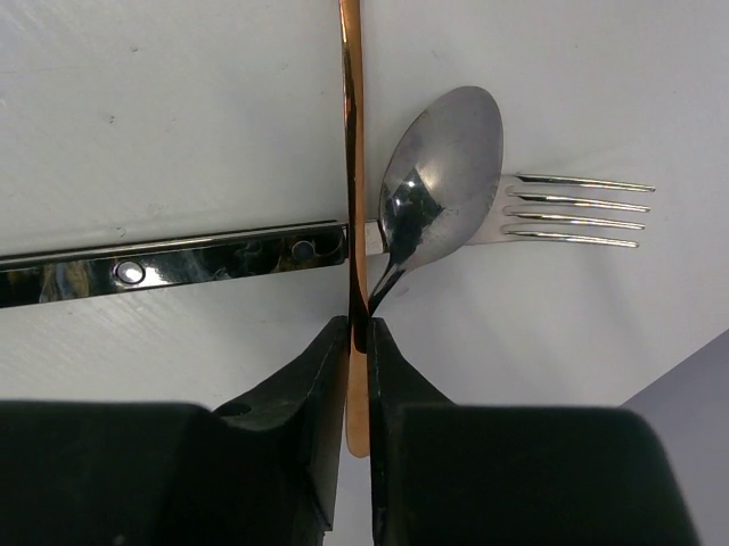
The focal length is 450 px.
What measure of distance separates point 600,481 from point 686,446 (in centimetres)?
27.2

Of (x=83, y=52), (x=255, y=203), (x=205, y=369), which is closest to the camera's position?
(x=83, y=52)

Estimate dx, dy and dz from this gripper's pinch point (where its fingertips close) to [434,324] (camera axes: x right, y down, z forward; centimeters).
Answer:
(2.8, 0.2, 2.0)

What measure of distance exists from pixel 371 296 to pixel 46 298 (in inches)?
3.65

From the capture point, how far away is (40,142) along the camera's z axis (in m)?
0.107

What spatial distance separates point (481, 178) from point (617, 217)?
7.2cm

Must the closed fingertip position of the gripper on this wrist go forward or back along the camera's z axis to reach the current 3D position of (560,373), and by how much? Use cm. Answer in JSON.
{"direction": "forward", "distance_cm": 5.6}

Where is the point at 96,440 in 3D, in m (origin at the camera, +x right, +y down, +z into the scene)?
(-0.020, 0.012, 0.032)

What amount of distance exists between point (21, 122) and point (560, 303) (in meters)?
0.184

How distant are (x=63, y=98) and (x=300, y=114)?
0.056 m

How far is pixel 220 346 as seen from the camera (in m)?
0.149

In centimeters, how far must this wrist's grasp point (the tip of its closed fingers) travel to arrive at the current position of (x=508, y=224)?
6.3

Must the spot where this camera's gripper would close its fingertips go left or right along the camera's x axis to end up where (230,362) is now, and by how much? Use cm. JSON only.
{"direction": "left", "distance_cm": 4.4}

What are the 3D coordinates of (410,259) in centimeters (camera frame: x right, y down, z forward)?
(1.1, -0.3, 13.9)

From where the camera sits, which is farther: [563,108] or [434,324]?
[434,324]

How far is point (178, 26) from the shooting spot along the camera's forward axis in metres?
0.104

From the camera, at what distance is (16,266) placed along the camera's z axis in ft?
0.374

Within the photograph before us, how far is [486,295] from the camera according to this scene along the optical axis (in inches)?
6.66

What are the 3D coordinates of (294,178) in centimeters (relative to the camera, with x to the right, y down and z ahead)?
(-2.3, -2.6, 12.8)

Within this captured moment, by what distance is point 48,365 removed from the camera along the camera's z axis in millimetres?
136

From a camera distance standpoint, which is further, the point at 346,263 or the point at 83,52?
the point at 346,263

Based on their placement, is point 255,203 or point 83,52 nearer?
point 83,52

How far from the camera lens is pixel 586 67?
0.136 metres

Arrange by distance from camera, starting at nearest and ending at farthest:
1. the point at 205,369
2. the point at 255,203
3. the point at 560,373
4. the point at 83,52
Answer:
the point at 83,52, the point at 255,203, the point at 205,369, the point at 560,373

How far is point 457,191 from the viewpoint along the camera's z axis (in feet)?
0.424

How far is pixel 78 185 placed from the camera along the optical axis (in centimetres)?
11.4

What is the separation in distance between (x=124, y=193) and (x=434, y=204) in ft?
0.278
